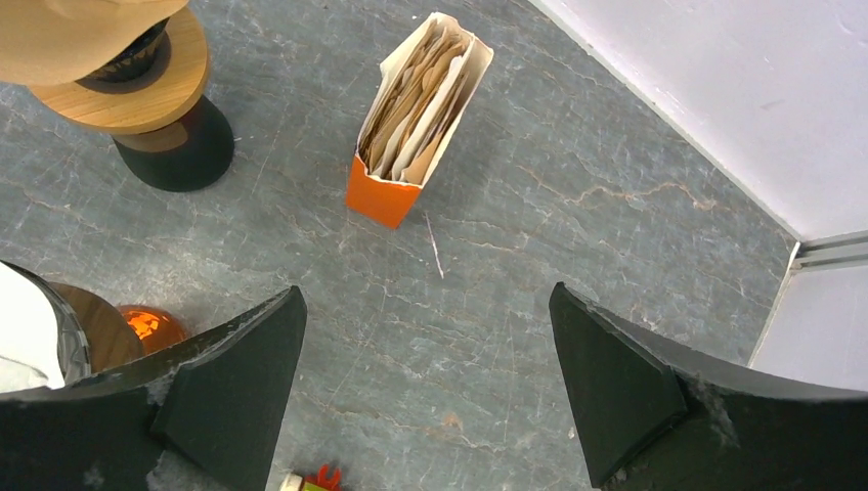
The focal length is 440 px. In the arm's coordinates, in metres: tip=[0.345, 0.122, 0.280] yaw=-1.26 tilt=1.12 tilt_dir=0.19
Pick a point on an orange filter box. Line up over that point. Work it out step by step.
Orange filter box: pixel (381, 194)
Where the gripper would land: (356, 327)
Offset right in the image ≈ 0.007 m
Offset up in the image ≈ 0.097 m
Image right, in the arm's axes = (cos(yaw), sin(yaw)) = (cos(-1.26), sin(-1.26)) = (0.306, -0.952)
Image up, in the arm's axes = (-sin(yaw), cos(yaw)) = (0.952, 0.306)
Move = offset right × image right + offset up × image up = 0.007 × (0.306, -0.952) + 0.097 × (0.952, 0.306) = (0.094, 0.023) m
New position = tip + move = (0.345, 0.122) + (0.094, 0.023) = (0.439, 0.145) m
Distance to move = √(0.094² + 0.023²) = 0.097 m
Lined up already (within 0.02 m)? 0.097 ≥ 0.02, so no
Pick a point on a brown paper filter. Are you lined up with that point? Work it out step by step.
Brown paper filter: pixel (64, 36)
Where the gripper would land: (356, 327)
Offset right in the image ≈ -0.145 m
Offset up in the image ≈ 0.110 m
Image right, in the arm's axes = (cos(yaw), sin(yaw)) = (cos(-1.26), sin(-1.26)) = (0.306, -0.952)
Image up, in the arm's axes = (-sin(yaw), cos(yaw)) = (0.952, 0.306)
Move = offset right × image right + offset up × image up = -0.145 × (0.306, -0.952) + 0.110 × (0.952, 0.306) = (0.060, 0.172) m
New position = tip + move = (0.345, 0.122) + (0.060, 0.172) = (0.405, 0.294) m
Distance to move = √(0.060² + 0.172²) = 0.182 m
Lined up (within 0.02 m)? 0.182 ≥ 0.02, so no
